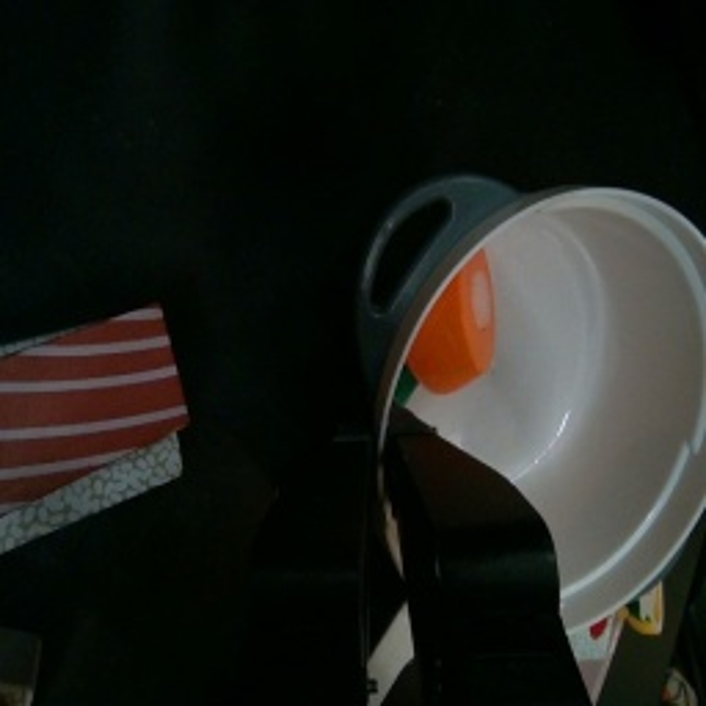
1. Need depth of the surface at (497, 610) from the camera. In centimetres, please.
about 7.0 cm
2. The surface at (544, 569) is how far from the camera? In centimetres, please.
about 7.0 cm
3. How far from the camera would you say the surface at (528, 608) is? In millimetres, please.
about 70 mm
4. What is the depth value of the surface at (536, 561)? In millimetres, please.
about 70 mm
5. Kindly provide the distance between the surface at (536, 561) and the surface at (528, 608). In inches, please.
about 0.2 in
